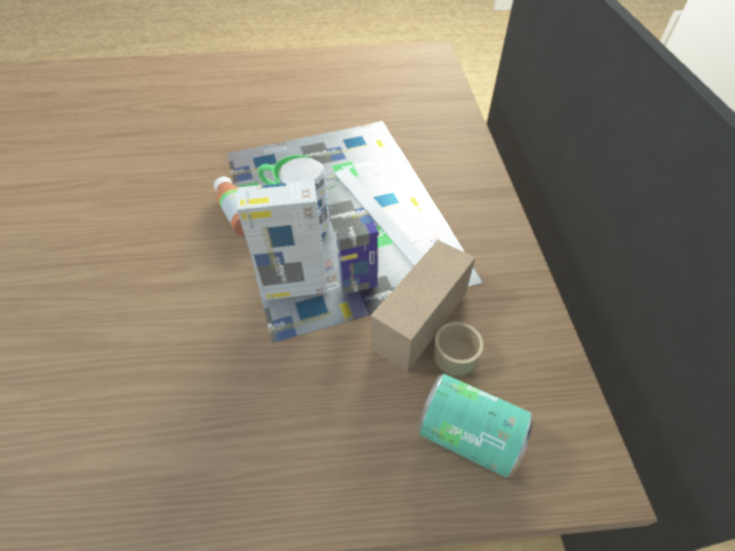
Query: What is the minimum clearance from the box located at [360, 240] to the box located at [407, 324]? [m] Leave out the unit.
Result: 0.054
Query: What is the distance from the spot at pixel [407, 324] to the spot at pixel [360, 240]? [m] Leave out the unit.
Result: 0.128
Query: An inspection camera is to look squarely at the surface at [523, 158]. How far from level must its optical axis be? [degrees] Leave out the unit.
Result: 0
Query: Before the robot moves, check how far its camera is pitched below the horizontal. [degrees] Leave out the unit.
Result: 51
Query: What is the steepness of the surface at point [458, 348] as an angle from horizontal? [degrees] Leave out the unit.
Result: 1
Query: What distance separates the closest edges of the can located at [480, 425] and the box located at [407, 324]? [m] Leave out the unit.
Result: 0.044
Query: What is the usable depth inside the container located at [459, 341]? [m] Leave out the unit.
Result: 0.033
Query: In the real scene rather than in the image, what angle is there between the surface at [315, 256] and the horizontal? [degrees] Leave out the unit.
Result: 90
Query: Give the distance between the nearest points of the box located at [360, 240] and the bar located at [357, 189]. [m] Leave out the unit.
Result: 0.063
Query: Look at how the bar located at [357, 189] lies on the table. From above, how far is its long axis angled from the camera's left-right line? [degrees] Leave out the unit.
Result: 60
